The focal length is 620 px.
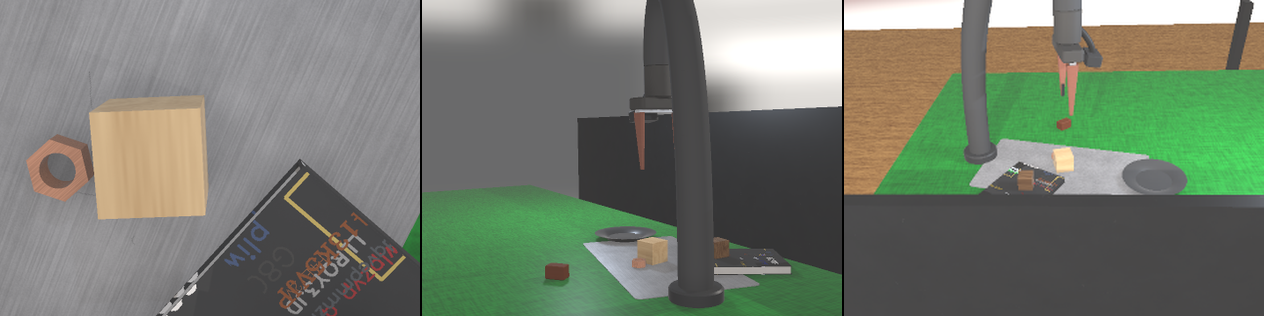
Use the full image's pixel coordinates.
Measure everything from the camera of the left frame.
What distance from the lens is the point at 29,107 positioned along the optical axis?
0.291 metres

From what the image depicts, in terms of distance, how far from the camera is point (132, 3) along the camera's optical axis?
27.9cm

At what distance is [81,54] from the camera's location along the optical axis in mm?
285

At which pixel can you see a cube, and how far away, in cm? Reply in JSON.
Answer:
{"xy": [149, 157], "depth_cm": 24.9}

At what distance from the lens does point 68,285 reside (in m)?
0.309

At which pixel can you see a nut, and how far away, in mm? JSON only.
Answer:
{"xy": [48, 179], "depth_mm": 290}

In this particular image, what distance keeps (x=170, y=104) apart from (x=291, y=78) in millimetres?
62

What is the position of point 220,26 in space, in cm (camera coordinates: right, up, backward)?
(0.5, 5.9, -28.0)

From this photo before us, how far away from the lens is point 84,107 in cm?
29.0

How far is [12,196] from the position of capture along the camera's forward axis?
11.82 inches

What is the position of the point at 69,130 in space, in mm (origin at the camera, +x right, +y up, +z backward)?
(-66, 13, -292)

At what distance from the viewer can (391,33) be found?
278 mm

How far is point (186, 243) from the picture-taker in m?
0.303
